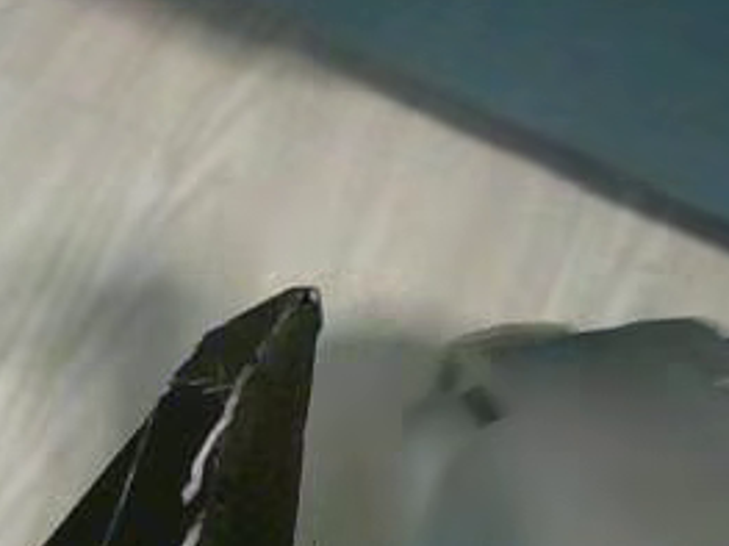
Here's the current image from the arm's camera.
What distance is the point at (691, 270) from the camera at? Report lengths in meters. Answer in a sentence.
The point at (691, 270) is at a depth of 0.475m.

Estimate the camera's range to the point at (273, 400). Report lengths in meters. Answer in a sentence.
The point at (273, 400) has a depth from the camera of 0.095m.

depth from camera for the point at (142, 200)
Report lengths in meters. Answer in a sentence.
The point at (142, 200) lies at roughly 0.483m from the camera.

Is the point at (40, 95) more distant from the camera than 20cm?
yes

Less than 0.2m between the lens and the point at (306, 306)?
yes

